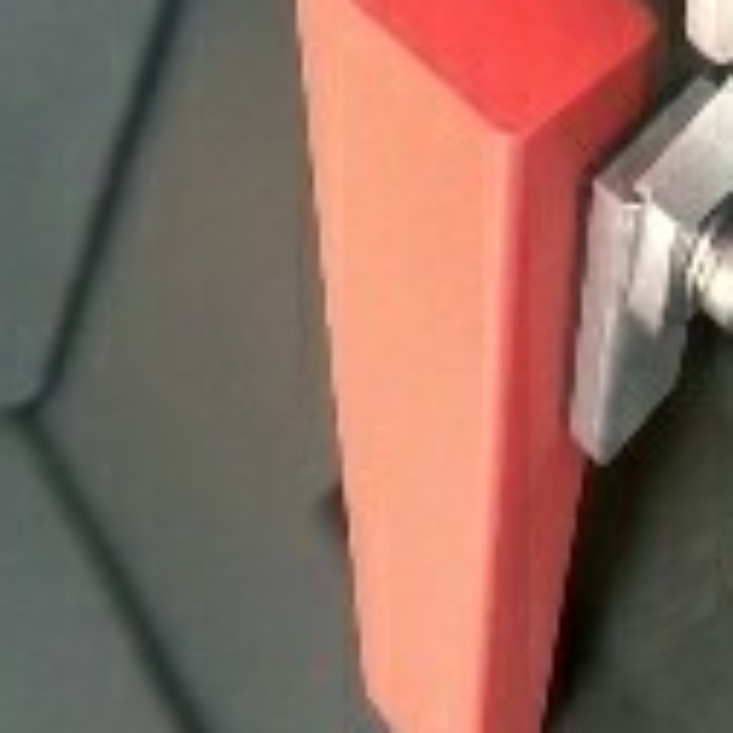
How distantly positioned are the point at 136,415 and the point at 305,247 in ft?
0.338

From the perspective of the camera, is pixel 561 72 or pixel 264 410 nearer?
pixel 561 72

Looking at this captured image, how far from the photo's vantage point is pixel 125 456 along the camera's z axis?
373 mm

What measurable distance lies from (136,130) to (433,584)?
0.239m

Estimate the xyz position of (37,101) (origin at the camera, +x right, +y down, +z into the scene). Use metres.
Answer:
(-0.119, -0.072, 0.354)

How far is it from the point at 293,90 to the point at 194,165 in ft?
0.170

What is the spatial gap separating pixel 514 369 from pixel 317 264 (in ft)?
0.614

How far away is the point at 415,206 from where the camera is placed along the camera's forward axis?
118 mm

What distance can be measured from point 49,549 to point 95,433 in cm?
4.1

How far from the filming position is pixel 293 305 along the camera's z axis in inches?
12.17

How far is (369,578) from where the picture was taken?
18.9cm

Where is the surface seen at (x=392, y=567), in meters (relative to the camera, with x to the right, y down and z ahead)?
(0.005, 0.029, 0.176)

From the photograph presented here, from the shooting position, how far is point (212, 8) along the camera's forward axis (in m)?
0.331

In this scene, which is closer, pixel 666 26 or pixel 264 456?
pixel 666 26

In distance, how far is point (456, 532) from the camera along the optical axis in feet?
0.487

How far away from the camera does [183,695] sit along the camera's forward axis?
1.163ft

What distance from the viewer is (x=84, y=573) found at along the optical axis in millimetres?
381

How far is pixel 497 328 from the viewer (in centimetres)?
11.6

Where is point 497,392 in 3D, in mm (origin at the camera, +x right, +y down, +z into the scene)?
(18, 3, 123)

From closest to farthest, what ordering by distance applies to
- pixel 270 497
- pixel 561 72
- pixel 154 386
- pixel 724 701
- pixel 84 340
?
1. pixel 561 72
2. pixel 724 701
3. pixel 270 497
4. pixel 154 386
5. pixel 84 340

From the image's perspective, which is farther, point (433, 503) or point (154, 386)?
point (154, 386)

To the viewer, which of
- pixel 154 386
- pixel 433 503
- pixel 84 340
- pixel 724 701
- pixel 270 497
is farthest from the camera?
pixel 84 340

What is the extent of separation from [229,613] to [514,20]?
25.8 cm
